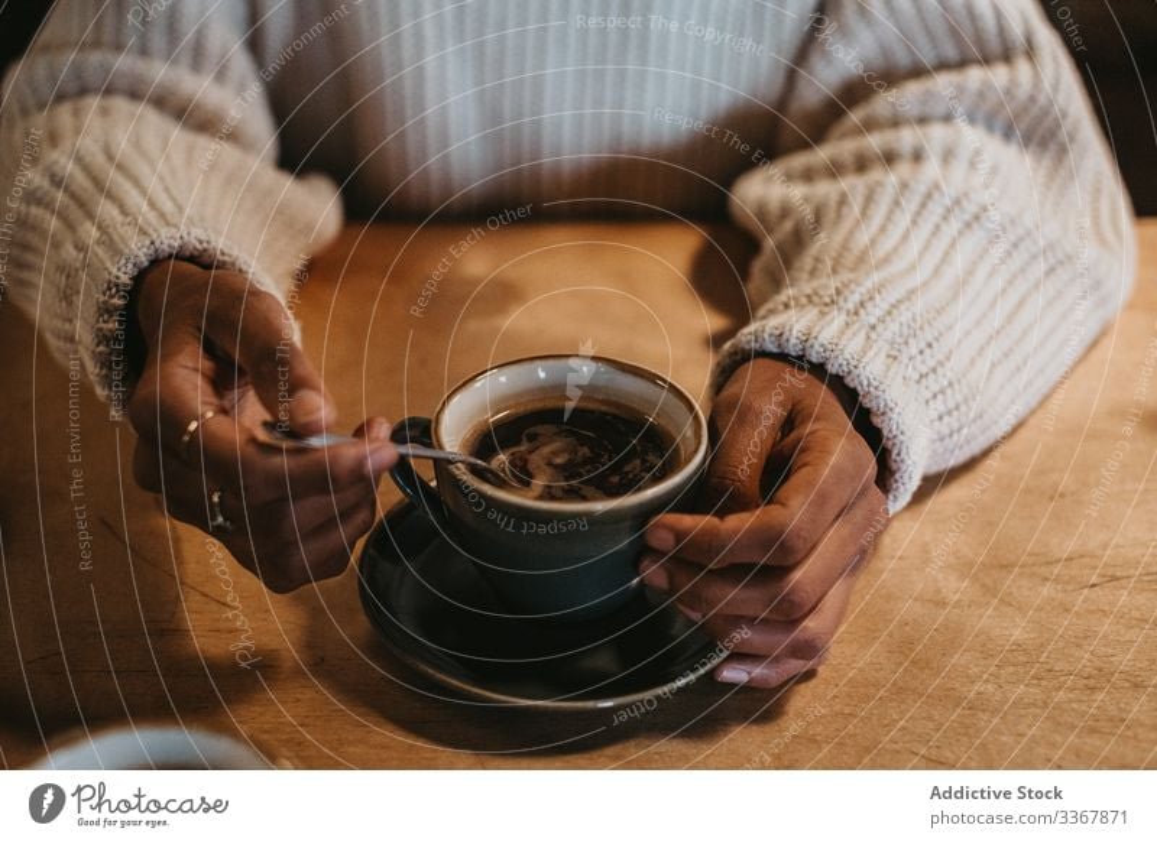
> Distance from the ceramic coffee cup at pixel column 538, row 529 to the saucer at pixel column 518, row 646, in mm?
54
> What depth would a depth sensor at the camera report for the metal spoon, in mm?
459
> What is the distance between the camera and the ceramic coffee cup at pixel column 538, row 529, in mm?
443
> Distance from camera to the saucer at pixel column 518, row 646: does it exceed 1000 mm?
Nope.
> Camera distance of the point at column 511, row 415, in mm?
487
